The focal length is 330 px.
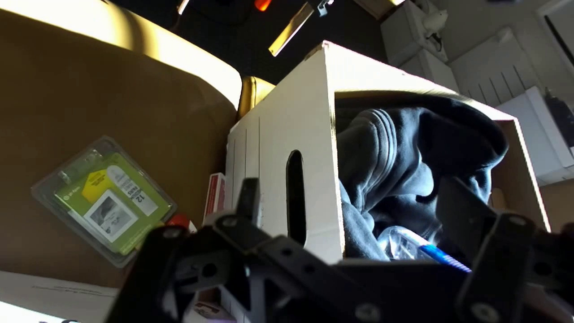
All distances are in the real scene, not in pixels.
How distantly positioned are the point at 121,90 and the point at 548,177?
1892 mm

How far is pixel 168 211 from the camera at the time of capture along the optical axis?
419 millimetres

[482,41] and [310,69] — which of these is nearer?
[310,69]

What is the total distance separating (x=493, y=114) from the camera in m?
0.498

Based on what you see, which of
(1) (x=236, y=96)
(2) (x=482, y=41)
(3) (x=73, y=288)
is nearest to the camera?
(3) (x=73, y=288)

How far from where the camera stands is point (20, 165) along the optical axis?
0.343m

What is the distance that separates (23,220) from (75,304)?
0.117 meters

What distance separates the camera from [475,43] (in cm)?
235.4

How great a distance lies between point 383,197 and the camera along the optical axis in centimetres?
38.9

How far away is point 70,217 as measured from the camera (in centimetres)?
34.5

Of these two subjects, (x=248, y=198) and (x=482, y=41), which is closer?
(x=248, y=198)

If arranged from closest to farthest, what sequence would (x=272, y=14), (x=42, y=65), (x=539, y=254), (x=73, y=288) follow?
(x=539, y=254) < (x=73, y=288) < (x=42, y=65) < (x=272, y=14)

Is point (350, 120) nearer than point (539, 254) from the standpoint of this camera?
No

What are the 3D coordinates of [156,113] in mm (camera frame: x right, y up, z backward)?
(-187, 69, -464)

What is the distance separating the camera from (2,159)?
335mm

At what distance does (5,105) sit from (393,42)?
2.522m

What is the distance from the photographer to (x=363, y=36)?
2308mm

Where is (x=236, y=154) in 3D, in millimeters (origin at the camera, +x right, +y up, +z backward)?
(-77, 11, -489)

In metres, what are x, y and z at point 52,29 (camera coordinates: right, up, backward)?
(-0.298, 0.167, -0.414)

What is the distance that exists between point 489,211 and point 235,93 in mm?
537

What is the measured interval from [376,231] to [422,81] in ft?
0.657

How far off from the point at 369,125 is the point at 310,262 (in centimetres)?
29.7

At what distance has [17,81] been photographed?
1.204 ft
